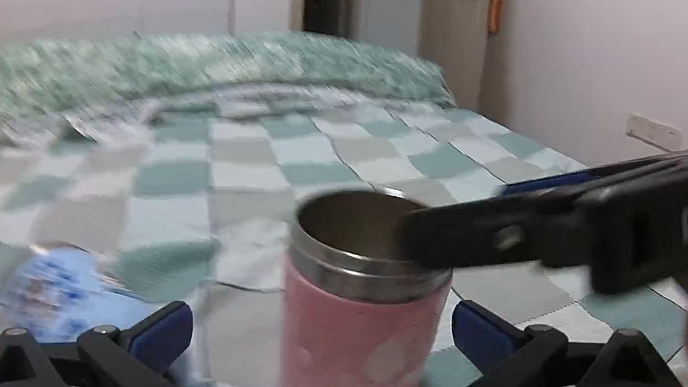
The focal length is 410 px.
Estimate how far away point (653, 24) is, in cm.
104.7
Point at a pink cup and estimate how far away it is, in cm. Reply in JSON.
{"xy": [363, 313], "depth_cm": 15.8}
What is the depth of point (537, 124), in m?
1.710
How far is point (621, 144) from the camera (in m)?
1.305
